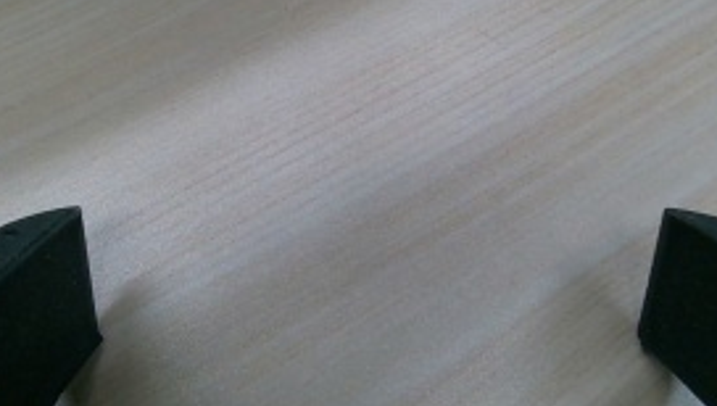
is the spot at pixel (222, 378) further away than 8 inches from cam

no

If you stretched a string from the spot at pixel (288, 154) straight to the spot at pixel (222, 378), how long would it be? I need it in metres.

About 0.05 metres apart.

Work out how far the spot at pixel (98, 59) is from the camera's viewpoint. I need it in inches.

5 inches from the camera.

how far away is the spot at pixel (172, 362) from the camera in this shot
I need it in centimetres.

Its depth is about 10 centimetres.

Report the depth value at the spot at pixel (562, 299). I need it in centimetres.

About 11 centimetres from the camera.

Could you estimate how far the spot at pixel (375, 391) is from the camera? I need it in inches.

Around 4 inches.

